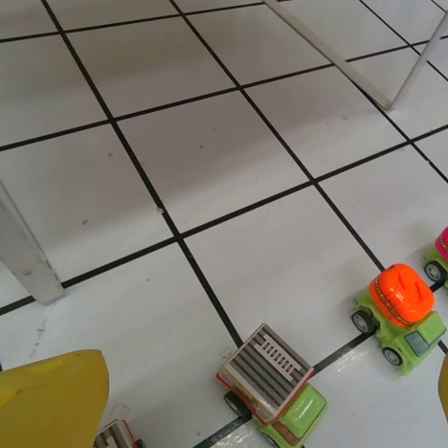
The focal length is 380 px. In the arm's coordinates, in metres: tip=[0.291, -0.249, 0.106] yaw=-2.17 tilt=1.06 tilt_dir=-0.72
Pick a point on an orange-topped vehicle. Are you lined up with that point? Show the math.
Orange-topped vehicle: pixel (394, 311)
Where the gripper would land if lowered straight down: (226, 420)
Gap right in the picture ≈ 0.076 m
Gap up in the picture ≈ 0.047 m
Picture right, in the arm's axes = (cos(yaw), sin(yaw)) = (cos(-2.17), sin(-2.17)) = (-0.564, -0.826)
Picture up, in the arm's axes = (-sin(yaw), cos(yaw)) = (0.826, -0.564)
Move = gap right × picture right + gap up × picture up = 0.076 × (-0.564, -0.826) + 0.047 × (0.826, -0.564) = (-0.004, -0.089) m
New position = tip + move = (0.291, -0.249) + (-0.004, -0.089) = (0.287, -0.338) m
Distance to move = √((-0.004)² + (-0.089)²) = 0.089 m
Lined up (within 0.02 m)? 0.089 ≥ 0.02, so no
